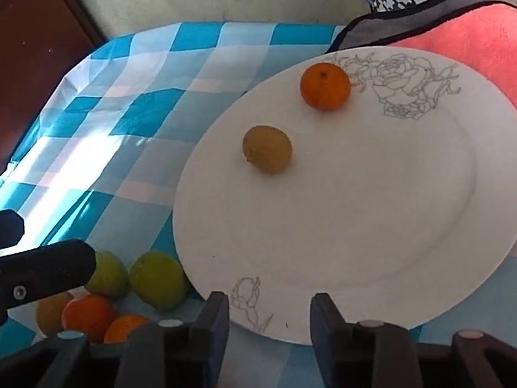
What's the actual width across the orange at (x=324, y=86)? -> 32mm.
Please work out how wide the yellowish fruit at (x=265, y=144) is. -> 31mm.
